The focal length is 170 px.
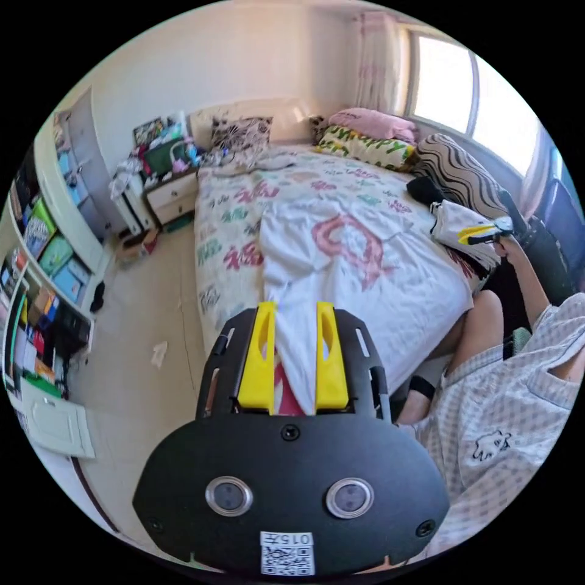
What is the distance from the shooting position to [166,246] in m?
1.189

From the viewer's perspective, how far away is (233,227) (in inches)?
20.32

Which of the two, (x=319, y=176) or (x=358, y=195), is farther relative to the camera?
(x=319, y=176)

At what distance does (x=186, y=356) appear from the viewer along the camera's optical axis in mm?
726

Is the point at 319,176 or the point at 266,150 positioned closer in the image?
the point at 319,176

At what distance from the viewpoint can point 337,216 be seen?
51.2cm

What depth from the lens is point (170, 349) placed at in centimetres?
73.9

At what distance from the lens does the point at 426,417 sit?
1.128 feet

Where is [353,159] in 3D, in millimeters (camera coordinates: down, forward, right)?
(-1100, 1048, 462)

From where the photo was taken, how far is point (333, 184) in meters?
0.685

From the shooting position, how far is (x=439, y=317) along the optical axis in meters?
0.327

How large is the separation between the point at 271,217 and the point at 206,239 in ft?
0.742

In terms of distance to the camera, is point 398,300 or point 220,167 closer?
point 398,300

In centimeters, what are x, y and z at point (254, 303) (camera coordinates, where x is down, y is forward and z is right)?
(1.1, 34.3, -8.3)

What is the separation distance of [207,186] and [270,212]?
2.073 ft

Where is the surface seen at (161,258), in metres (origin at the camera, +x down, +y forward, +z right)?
(-0.322, 1.113, -1.075)

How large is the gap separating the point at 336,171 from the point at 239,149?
963 mm

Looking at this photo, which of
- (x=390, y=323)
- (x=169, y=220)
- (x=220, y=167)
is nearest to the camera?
(x=390, y=323)

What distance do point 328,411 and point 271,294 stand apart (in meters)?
0.297

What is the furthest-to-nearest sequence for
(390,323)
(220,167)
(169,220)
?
(169,220) → (220,167) → (390,323)

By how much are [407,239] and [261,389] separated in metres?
0.589

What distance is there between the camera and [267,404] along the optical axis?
6.0cm

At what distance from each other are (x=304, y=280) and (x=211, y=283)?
226 millimetres
